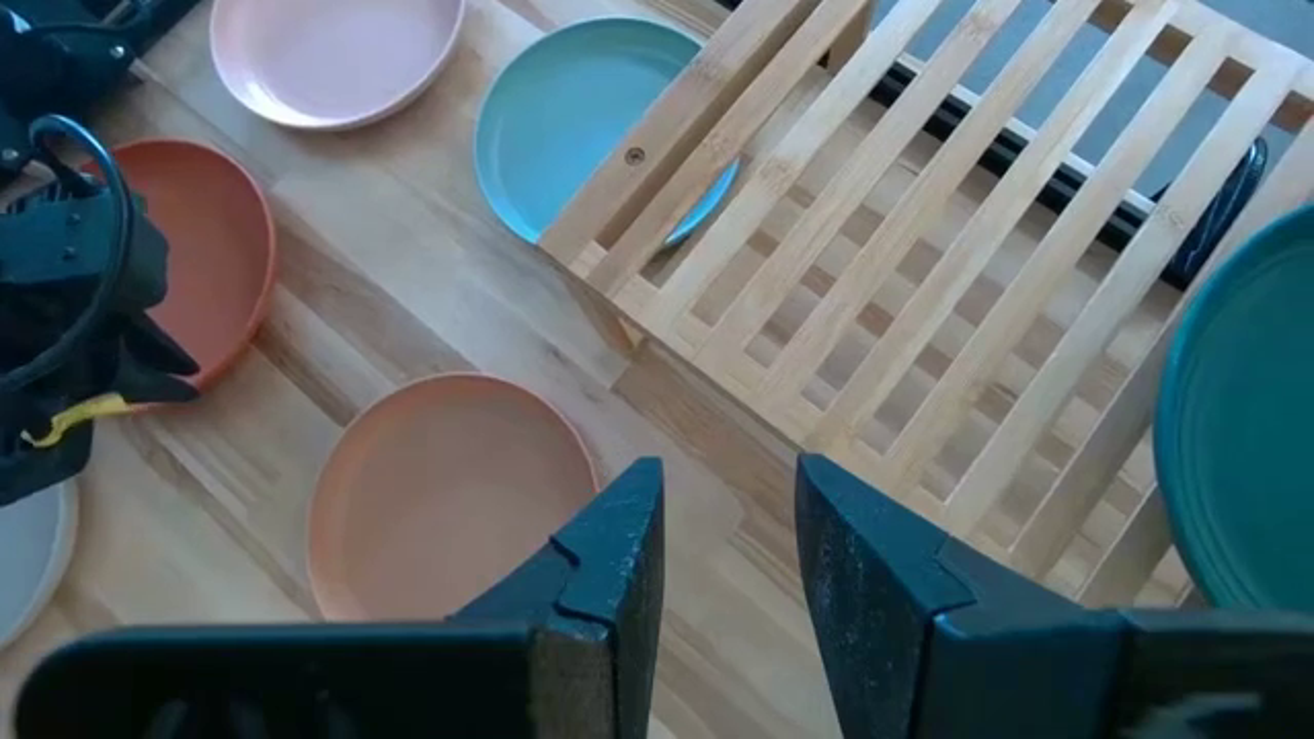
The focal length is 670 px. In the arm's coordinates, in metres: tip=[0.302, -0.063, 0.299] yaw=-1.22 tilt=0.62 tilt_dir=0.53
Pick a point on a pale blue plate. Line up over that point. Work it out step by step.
Pale blue plate: pixel (582, 83)
Spot straight below the gripper: (749, 524)
Error right in the picture ≈ -0.113 m
Error up in the picture ≈ 0.315 m
Picture right, in the arm's axes = (cos(yaw), sin(yaw)) = (cos(-1.22), sin(-1.22)) = (0.344, -0.939)
Picture up, in the arm's axes = (-sin(yaw), cos(yaw)) = (0.939, 0.344)
Move = error right × picture right + error up × picture up = -0.113 × (0.344, -0.939) + 0.315 × (0.939, 0.344) = (0.257, 0.214) m
Target = tip + move = (0.302, -0.063) + (0.257, 0.214) = (0.559, 0.151) m
Distance to move = √(0.257² + 0.214²) = 0.334 m
Lined up before the move (within 0.02 m)? 0.334 ≥ 0.02, so no
